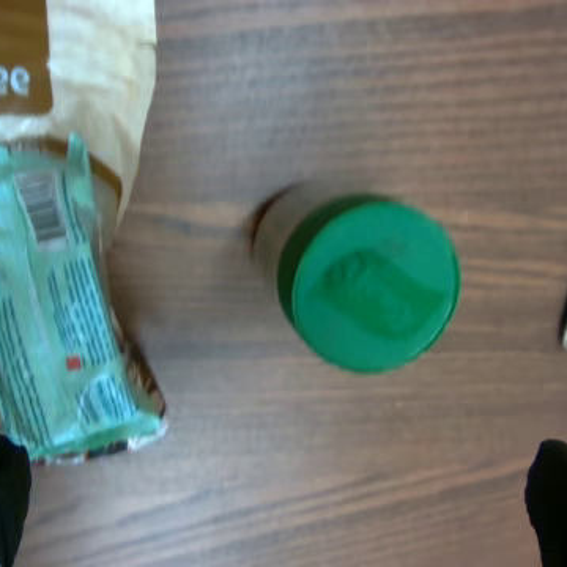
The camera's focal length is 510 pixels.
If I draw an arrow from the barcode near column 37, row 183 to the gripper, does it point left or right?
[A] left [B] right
B
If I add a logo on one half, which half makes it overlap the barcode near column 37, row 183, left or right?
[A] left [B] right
A
